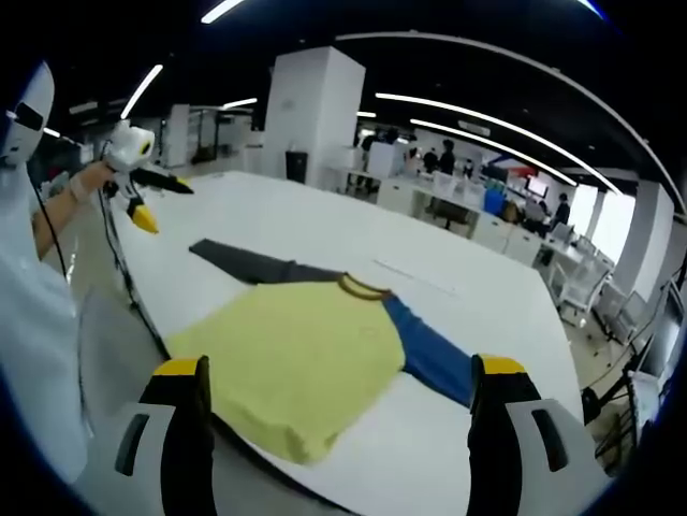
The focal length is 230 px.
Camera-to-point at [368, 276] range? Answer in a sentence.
The point at [368, 276] appears at a camera distance of 60.1 centimeters.
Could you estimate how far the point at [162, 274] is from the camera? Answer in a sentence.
The z-distance from the camera to the point at [162, 274] is 44.8 centimeters.
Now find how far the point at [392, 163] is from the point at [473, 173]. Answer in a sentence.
A string stretched from the point at [473, 173] to the point at [392, 163] would measure 442.8 centimeters.
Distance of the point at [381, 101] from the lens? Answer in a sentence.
From the viewpoint of this photo, the point at [381, 101] is 526.8 centimeters away.
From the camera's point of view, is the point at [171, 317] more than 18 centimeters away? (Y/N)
Y.
